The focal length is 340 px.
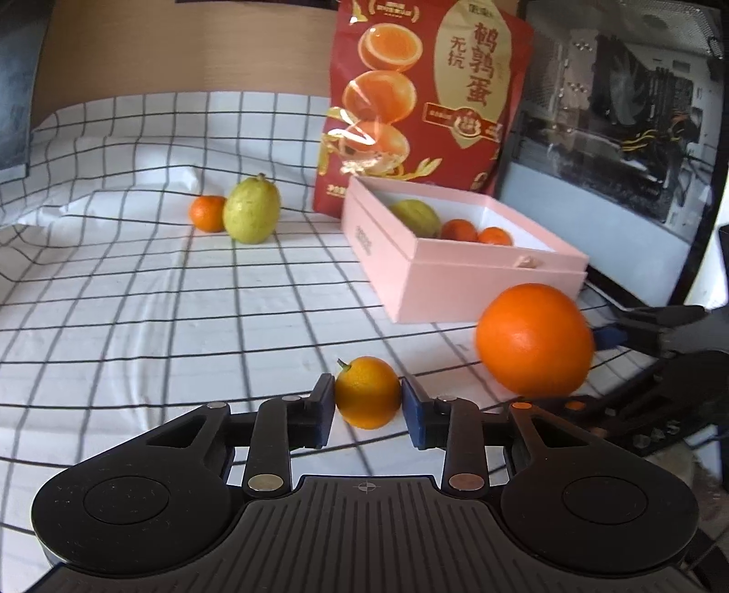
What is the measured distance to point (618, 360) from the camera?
0.255 meters

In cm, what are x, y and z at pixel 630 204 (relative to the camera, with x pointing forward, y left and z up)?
(30.3, -31.5, 11.6)

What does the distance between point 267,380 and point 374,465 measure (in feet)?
0.252

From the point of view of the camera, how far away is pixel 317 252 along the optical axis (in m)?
0.342

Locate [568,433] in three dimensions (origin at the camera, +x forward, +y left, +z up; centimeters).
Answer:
(7.4, -5.3, -3.5)

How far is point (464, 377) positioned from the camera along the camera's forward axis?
8.40 inches

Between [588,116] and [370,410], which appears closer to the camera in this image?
[370,410]

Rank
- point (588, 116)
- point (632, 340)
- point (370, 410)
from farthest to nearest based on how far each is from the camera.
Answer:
point (588, 116) → point (632, 340) → point (370, 410)

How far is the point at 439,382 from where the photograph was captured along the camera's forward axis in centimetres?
20.6

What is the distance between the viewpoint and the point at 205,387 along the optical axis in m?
0.170

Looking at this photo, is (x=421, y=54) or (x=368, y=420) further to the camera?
(x=421, y=54)

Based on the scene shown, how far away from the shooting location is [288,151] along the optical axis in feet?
1.451

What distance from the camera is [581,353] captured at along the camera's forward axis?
165 millimetres

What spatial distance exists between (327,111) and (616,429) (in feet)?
1.442

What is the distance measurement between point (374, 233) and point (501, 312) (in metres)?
0.140

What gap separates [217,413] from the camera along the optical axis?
0.281 feet

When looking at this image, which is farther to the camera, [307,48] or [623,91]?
[307,48]

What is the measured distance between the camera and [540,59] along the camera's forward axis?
374 mm

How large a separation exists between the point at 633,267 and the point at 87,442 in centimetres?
48.0

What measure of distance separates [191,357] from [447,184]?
1.193ft

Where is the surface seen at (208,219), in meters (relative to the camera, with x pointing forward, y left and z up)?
(0.331, 0.167, 0.087)

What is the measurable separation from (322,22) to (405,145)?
8.99 inches

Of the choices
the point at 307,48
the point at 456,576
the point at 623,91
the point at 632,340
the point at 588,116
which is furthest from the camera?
the point at 307,48
